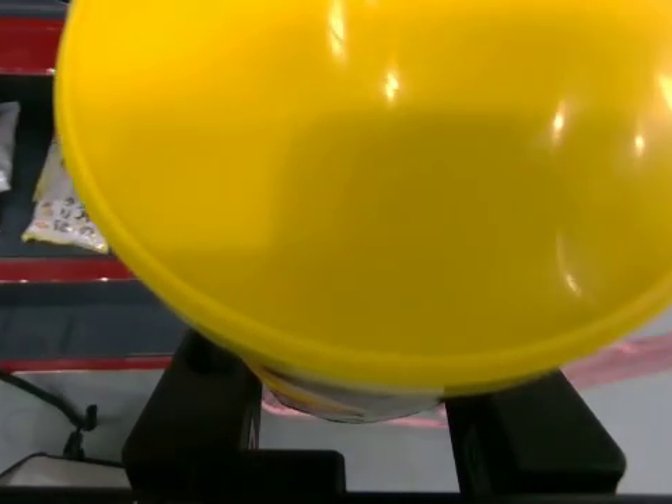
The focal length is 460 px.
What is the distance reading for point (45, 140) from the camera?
76.5cm

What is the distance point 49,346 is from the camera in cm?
100.4

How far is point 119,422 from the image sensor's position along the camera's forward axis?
1026 mm

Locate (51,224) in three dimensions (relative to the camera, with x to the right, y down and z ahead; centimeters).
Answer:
(-42.9, -4.1, 68.0)

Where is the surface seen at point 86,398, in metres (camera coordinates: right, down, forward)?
(-0.569, 0.334, 1.032)

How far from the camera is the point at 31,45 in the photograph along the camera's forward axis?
34.2cm

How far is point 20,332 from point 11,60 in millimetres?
867

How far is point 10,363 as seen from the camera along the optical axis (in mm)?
983

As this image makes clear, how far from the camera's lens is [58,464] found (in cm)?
86.0

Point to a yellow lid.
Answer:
[406,182]

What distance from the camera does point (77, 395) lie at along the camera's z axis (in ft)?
3.38

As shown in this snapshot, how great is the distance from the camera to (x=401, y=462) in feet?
3.62

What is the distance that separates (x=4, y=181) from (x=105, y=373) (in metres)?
0.53

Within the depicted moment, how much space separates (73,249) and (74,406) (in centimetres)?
52.2

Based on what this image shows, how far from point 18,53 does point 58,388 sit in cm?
91.4
